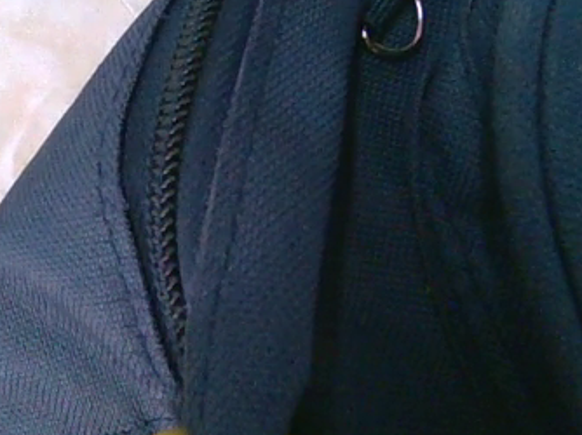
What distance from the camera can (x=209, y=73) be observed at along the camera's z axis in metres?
0.094

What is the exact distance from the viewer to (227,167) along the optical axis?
0.087 m

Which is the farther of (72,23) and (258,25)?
(72,23)

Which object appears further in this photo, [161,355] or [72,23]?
[72,23]

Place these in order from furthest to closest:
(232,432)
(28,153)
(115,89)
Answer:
(28,153) → (115,89) → (232,432)

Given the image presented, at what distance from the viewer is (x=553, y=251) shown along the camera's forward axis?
115mm

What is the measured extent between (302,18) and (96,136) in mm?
35

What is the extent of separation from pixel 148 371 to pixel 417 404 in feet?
0.167

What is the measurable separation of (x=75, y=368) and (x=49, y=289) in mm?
13

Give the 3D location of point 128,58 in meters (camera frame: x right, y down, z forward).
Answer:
(-0.025, -0.025, 0.103)

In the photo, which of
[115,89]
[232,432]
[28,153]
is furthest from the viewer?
[28,153]

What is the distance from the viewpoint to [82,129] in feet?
0.343

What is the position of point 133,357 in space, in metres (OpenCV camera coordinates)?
(-0.022, 0.020, 0.094)

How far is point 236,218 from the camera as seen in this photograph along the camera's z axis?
84mm

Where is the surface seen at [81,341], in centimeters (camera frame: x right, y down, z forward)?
(-3.1, 1.8, 9.8)

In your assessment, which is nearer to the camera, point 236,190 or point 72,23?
point 236,190

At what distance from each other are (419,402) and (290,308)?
0.161ft

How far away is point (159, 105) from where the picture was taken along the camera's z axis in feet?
0.312

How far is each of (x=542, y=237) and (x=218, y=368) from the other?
0.204 ft

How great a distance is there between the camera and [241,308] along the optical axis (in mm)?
80

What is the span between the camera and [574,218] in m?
0.115

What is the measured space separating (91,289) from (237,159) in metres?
0.031

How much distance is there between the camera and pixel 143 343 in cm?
9.3
